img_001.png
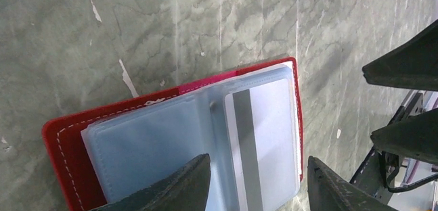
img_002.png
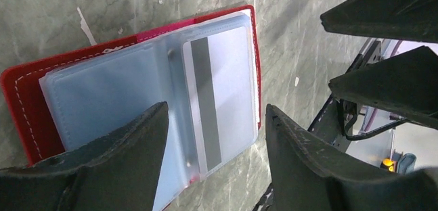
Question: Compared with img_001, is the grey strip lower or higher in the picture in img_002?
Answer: higher

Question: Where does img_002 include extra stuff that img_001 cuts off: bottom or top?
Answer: bottom

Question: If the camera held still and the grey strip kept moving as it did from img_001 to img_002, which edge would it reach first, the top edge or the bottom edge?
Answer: the top edge

